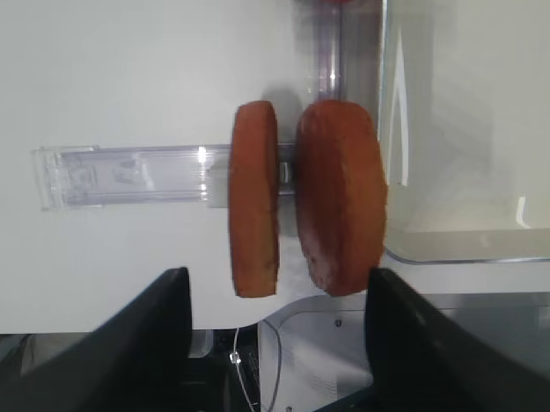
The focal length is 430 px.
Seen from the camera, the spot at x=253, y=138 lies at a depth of 6.7in.
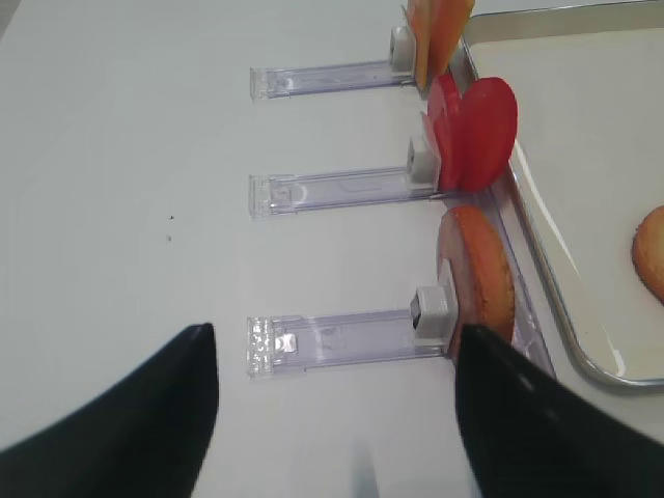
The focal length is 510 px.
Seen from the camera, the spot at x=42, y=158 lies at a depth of 17.4in.
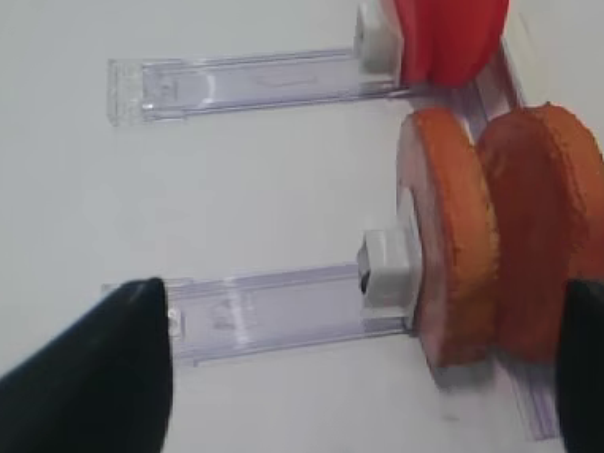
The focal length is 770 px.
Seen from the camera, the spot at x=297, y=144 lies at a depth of 15.1in.
